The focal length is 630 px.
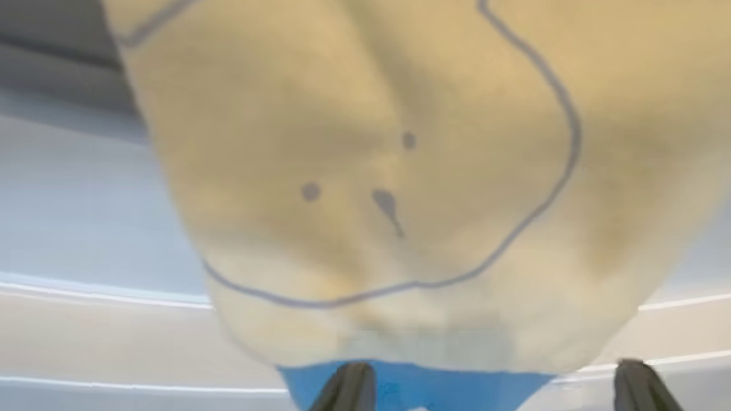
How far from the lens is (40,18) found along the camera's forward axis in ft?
0.330

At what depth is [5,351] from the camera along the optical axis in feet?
0.546

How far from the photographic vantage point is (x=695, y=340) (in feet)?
0.496

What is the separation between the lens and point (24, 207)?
0.458 ft

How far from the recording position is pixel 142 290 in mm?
167

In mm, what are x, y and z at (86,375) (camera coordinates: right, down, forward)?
(-72, 45, 173)

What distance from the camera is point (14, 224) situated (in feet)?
0.473

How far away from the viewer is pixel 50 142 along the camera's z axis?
0.122 meters

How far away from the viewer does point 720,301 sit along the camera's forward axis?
0.146m

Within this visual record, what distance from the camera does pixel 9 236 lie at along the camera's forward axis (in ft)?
0.486
